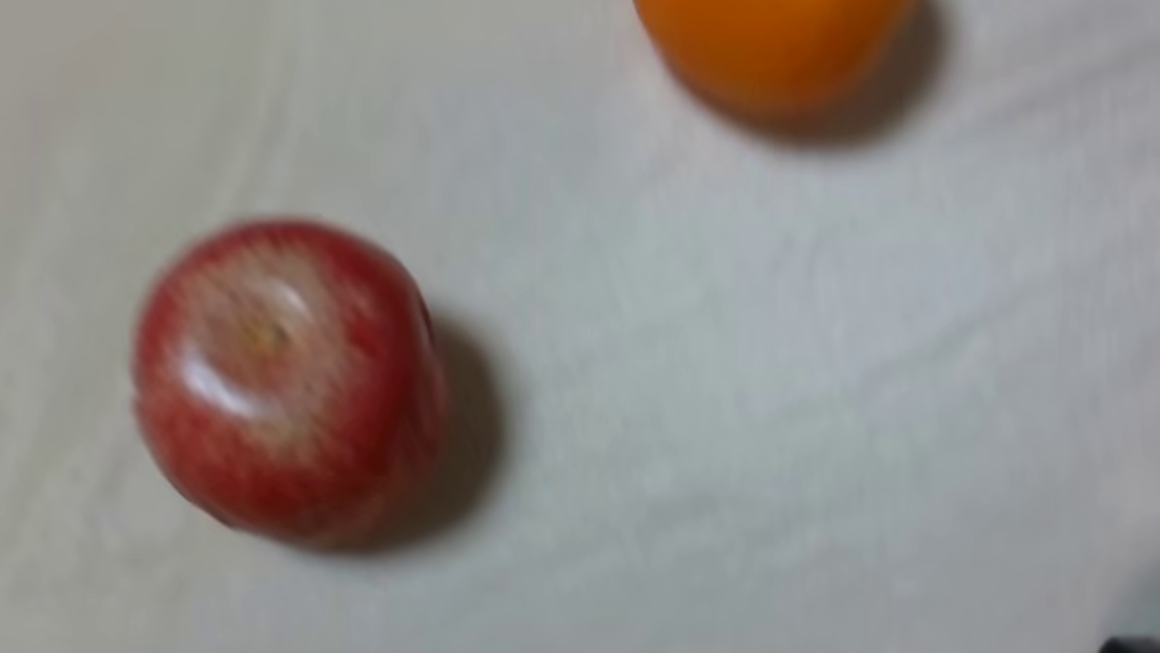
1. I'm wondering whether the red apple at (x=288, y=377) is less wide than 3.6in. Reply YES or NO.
YES.
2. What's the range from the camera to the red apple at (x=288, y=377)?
26.3cm.
